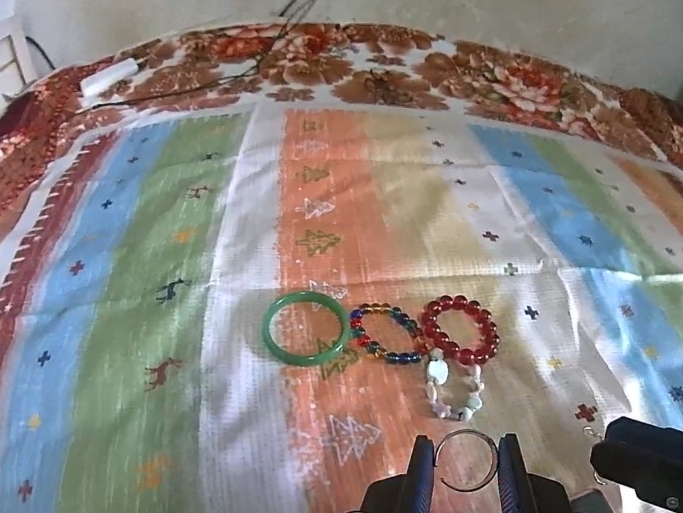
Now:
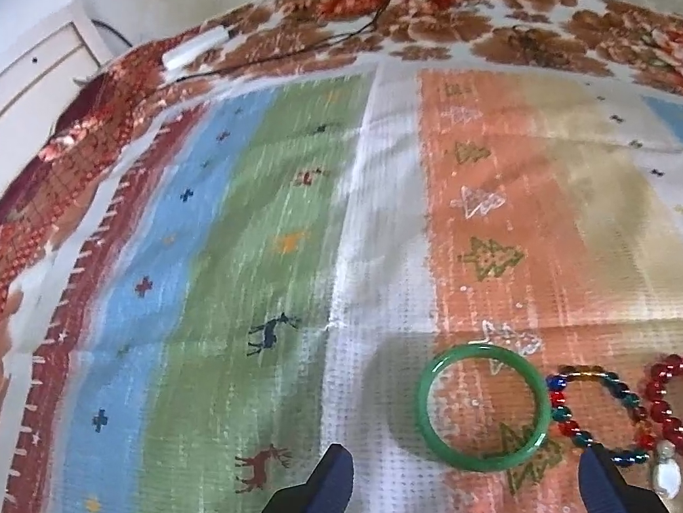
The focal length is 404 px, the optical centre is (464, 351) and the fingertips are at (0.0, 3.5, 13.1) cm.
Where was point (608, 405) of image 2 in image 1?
[394, 328]
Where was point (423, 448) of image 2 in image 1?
[267, 353]
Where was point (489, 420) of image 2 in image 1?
[310, 337]
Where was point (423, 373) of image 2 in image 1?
[267, 311]
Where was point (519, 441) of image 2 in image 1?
[329, 349]
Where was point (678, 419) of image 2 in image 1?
[445, 334]
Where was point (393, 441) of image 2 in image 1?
[248, 350]
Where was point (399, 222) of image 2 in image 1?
[259, 222]
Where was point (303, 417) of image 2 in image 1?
[191, 339]
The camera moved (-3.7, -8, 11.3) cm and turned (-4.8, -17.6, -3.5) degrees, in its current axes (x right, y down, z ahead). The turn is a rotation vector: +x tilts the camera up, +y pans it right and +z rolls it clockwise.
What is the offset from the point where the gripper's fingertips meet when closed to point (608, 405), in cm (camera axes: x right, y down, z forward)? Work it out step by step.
Match in image 1: (394, 328)
Lens distortion: small
Without the rotation = (394, 328) rotated by (4.8, 17.6, 3.5) degrees = (522, 293)
Parallax in y = 293 − 405 = -112 px
Pixels from centre = 293 − 351 = -58 px
Depth = (focal length × move down − pixels from centre × move ahead) / parallax = (404 × (-8) − (-58) × 11.3) / (-112) = (-3232 − (-655.4)) / (-112) = -2576.6 / (-112) = 23.0 cm
Right of the camera ≈ 8.6 cm
Down from the camera ≈ 3.3 cm
From the fingertips = (right, down, depth) − fingertips = (8.6, 3.3, 23.0) − (0.0, 3.5, 13.1) = (8.6, -0.2, 9.9) cm
Is that point where the fingertips would close? no
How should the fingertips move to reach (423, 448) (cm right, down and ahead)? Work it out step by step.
Match in image 1: (267, 353)
Lens distortion: large, but it mostly cancels out here
Without the rotation = (267, 353) rotated by (4.8, 17.6, 3.5) degrees = (405, 313)
Parallax in y = 313 − 448 = -135 px
Pixels from centre = 313 − 351 = -38 px
Depth = (focal length × move down − pixels from centre × move ahead) / parallax = (404 × (-8) − (-38) × 11.3) / (-135) = (-3232 − (-429.4)) / (-135) = -2802.6 / (-135) = 20.8 cm
Right of the camera ≈ -2.2 cm
Down from the camera ≈ 5.1 cm
From the fingertips = (right, down, depth) − fingertips = (-2.2, 5.1, 20.8) − (0.0, 3.5, 13.1) = (-2.2, 1.6, 7.7) cm
Is that point where the fingertips would close? no
